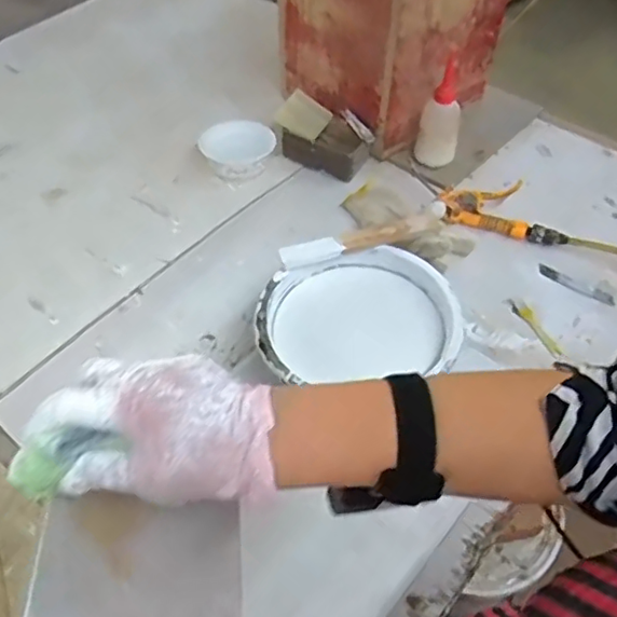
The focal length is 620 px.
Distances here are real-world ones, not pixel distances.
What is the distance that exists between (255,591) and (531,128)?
0.842 m

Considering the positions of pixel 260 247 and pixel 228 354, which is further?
pixel 260 247

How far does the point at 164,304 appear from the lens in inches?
32.27

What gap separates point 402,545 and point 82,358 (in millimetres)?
433

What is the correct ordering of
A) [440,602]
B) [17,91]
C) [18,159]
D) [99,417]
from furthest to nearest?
[17,91]
[18,159]
[440,602]
[99,417]

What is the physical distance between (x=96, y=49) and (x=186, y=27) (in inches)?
6.91

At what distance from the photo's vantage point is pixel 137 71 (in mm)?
1105

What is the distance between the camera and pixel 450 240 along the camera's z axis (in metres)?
0.832

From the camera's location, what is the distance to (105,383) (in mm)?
328

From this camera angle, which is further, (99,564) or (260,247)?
(260,247)

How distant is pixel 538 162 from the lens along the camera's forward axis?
986mm

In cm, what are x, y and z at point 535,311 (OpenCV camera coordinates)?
(28.9, 0.3, 79.3)

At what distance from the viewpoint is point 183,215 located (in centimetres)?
90.6

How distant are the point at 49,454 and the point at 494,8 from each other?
898 mm

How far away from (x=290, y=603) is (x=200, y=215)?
546 mm

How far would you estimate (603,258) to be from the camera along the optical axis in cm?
83.2

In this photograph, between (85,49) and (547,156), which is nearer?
(547,156)

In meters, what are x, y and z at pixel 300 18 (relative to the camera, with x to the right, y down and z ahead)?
(-0.012, -0.445, 0.960)

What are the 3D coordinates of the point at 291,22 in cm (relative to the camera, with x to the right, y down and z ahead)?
(-2.6, -45.0, 98.0)

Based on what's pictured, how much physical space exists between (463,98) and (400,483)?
86.8cm

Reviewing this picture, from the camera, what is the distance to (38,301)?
2.662 ft

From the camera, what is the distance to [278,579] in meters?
0.572

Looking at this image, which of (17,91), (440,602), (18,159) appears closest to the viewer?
(440,602)
